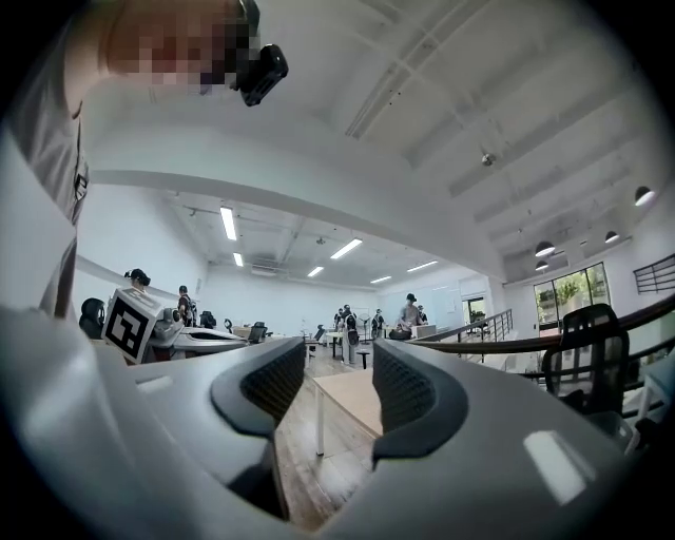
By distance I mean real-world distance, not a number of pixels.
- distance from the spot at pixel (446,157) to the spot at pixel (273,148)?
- 3.0 m.
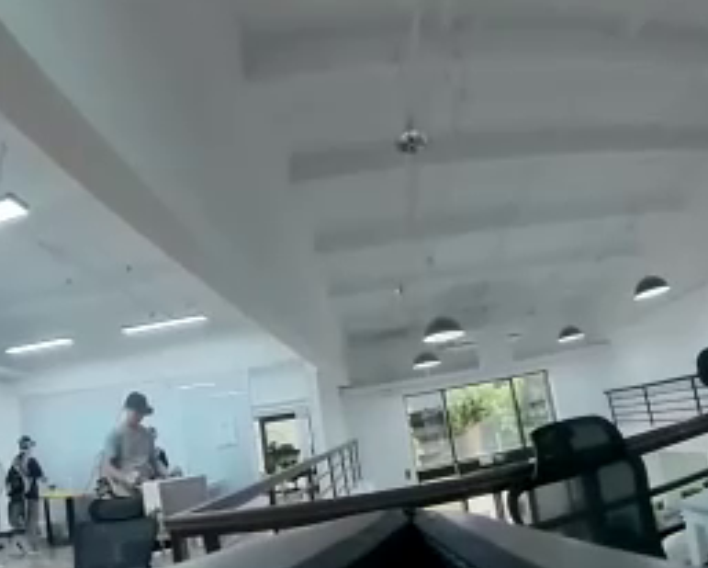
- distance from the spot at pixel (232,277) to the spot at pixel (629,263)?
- 7.9 m.
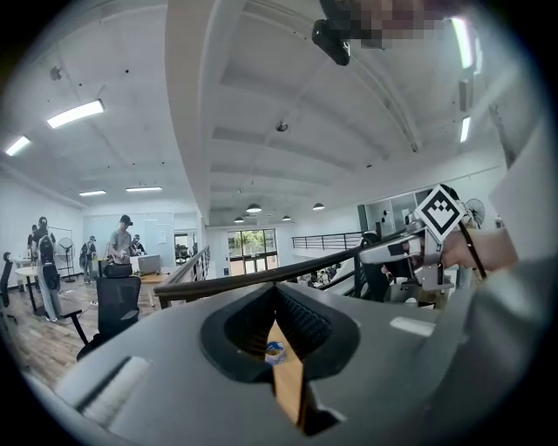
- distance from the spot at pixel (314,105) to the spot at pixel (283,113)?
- 0.7 m.
